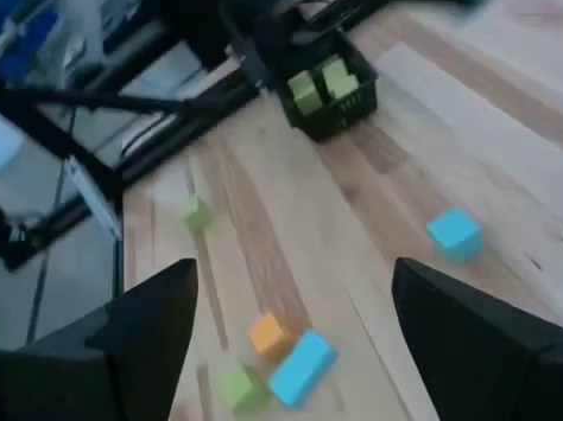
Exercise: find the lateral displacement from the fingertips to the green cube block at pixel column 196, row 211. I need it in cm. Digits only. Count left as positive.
+9.5
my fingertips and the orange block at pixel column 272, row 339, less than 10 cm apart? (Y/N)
N
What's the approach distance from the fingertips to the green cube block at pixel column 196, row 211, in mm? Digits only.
371
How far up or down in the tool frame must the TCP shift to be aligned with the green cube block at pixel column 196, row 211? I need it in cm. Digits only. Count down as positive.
+12.0
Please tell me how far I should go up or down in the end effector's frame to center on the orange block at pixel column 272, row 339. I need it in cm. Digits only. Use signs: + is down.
+16.8
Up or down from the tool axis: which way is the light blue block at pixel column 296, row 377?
down
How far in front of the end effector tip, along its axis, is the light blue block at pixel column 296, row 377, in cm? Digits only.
15.6
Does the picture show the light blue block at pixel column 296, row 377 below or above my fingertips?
below
